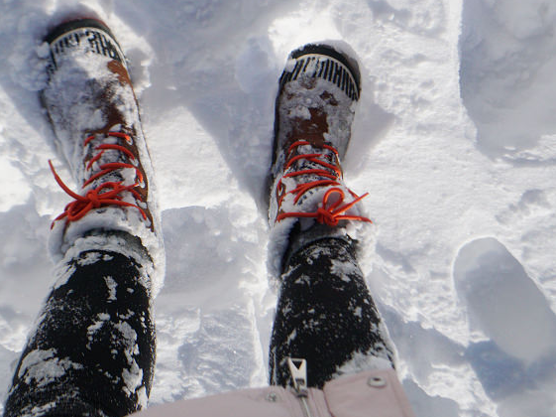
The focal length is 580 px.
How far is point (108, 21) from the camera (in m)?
0.695
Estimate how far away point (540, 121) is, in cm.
68.4
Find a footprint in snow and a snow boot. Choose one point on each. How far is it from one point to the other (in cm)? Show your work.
Footprint in snow: pixel (515, 342), depth: about 62.3 cm
Snow boot: pixel (97, 139), depth: about 65.5 cm
Offset across the image: about 50.9 cm
Depth offset = 65.5 - 62.3 = 3.2 cm
Straight-line distance = sqrt(offset across the image^2 + depth offset^2) = sqrt(50.9^2 + 3.2^2) = 51.0 cm
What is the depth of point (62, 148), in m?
0.665
